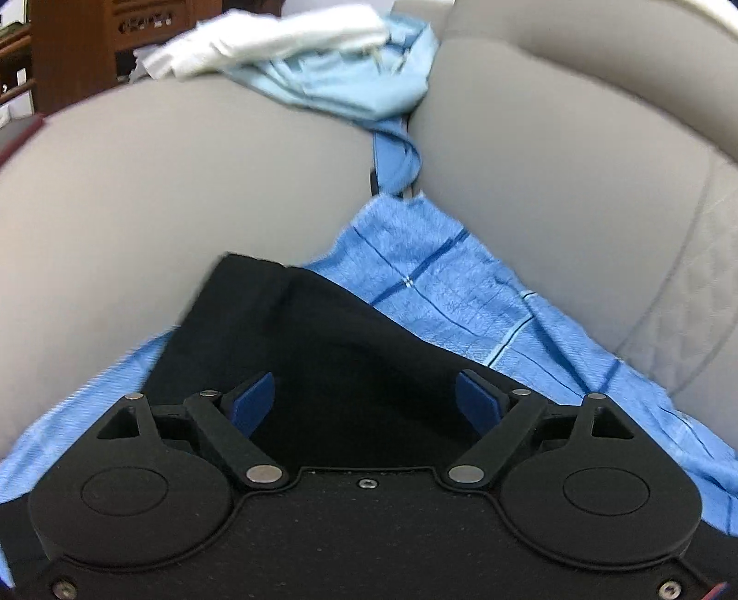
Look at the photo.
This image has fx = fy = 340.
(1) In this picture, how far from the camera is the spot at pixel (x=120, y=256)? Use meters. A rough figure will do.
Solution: 0.20 meters
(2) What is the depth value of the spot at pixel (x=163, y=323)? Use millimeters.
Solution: 216 millimeters
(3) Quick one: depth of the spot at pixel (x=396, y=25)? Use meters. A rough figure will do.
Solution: 0.41 meters
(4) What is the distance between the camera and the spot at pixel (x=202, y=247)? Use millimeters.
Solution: 234 millimeters
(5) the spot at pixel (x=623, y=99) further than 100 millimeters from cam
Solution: Yes
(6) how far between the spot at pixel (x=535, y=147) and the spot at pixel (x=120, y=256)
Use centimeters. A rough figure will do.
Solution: 36 centimeters
